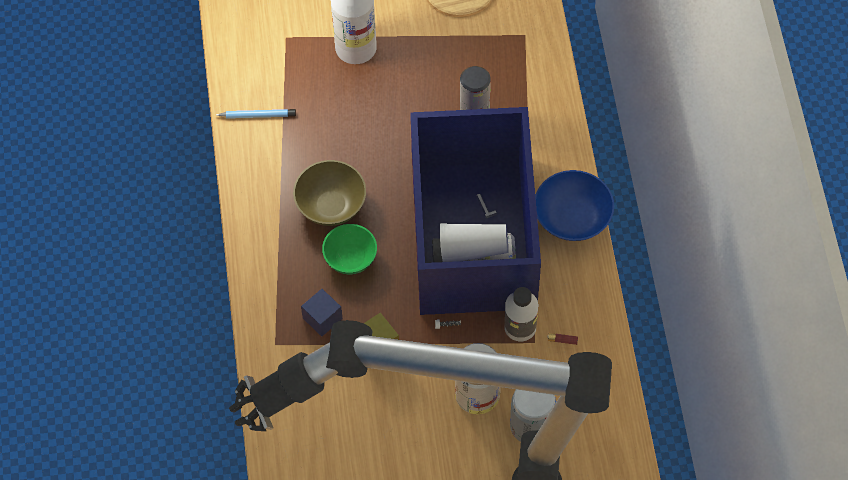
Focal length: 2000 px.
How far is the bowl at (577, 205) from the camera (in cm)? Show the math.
Real size ≈ 13.3 cm
Edge pixels: (536, 205), (613, 205)
Apparent size = 613 - 536 = 77 px
Distance from the camera = focal length · real size / apparent size = 2000 · 13.3 / 77 = 345.5 cm
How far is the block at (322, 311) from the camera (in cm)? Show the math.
Real size ≈ 5.9 cm
Edge pixels: (309, 324), (334, 300)
Apparent size = √((334 - 309)² + (324 - 300)²) = 35 px
Distance from the camera = focal length · real size / apparent size = 2000 · 5.9 / 35 = 337.1 cm
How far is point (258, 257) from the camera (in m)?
3.468
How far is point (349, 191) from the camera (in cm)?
351.6
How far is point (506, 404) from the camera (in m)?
3.333
